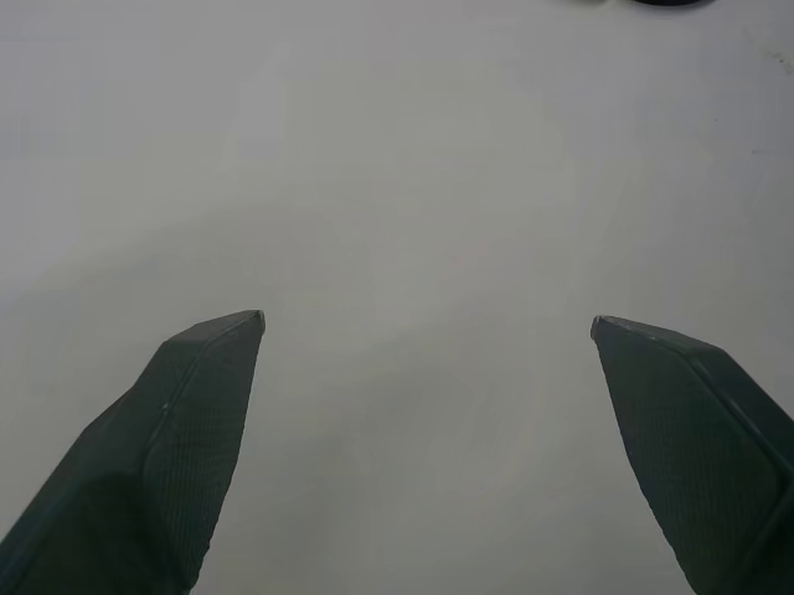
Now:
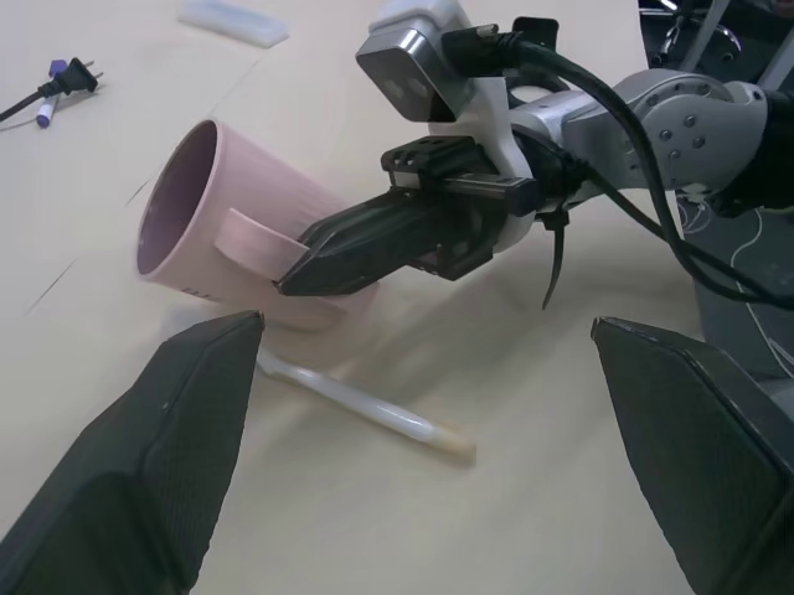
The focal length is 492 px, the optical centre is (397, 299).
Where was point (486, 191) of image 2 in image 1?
out of view
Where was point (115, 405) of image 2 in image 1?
on the gripper
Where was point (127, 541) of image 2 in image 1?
on the gripper
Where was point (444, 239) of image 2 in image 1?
out of view
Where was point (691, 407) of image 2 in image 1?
on the gripper
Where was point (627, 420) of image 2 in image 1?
on the gripper
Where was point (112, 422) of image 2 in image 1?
on the gripper
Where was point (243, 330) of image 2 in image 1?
on the gripper
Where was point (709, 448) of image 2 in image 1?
on the gripper
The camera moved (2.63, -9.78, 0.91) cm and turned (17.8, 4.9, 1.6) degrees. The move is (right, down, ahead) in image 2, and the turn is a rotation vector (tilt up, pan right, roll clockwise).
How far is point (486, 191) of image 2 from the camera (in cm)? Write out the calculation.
In image 1: out of view, so can't triangulate
Depth by eye ≈ 20.2 cm
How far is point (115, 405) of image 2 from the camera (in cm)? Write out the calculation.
In image 1: it moves with the camera, so can't triangulate
Depth by eye ≈ 6.6 cm
